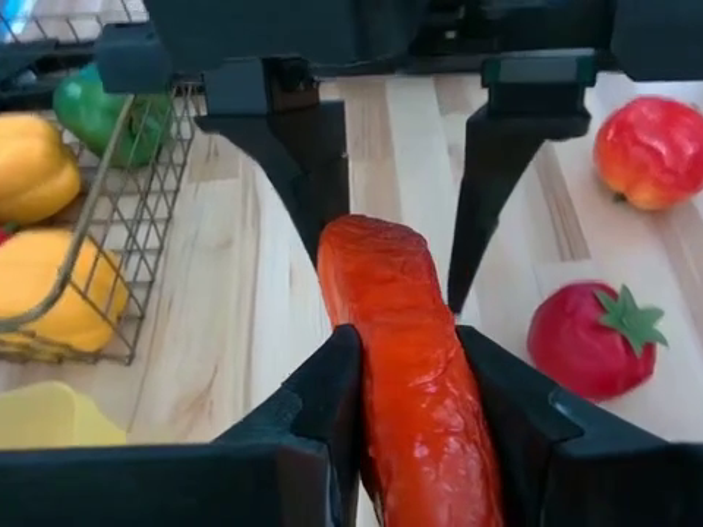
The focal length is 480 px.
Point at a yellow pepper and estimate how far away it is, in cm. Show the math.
Position in the image: (10, 161)
Opposite edges: (12, 113), (12, 221)
Apparent size = 221 − 113 = 108 px
Actual size ≈ 8.1 cm
Depth = focal length × actual size / apparent size = 480 × 8.1 / 108 = 36.0 cm
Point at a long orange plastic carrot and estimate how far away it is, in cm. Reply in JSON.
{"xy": [434, 477], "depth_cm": 7.5}
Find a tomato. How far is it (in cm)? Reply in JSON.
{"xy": [592, 338], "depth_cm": 24.9}
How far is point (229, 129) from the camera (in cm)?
14.6
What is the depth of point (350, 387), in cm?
7.7
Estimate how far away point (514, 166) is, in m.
0.132
